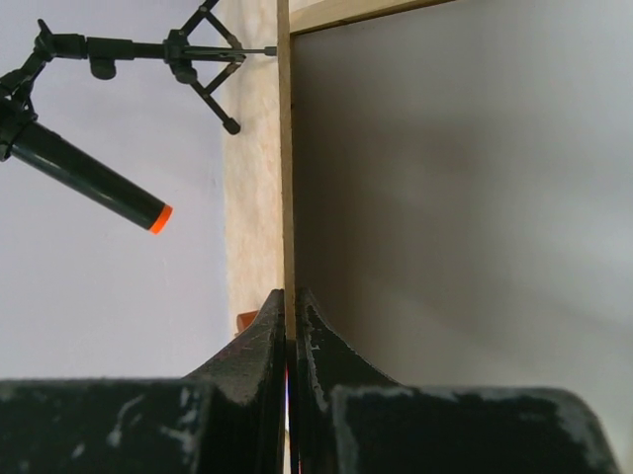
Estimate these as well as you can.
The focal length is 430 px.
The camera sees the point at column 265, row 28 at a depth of 42.6 centimeters.
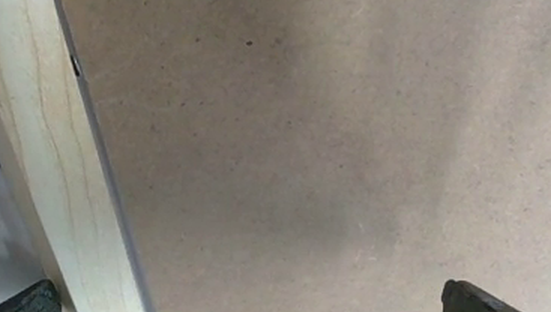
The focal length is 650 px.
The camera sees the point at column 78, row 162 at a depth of 13.5 centimeters.
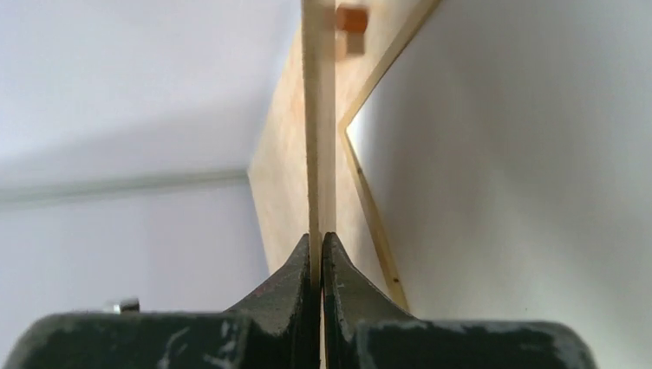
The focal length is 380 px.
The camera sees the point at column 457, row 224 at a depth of 32.5 centimeters.
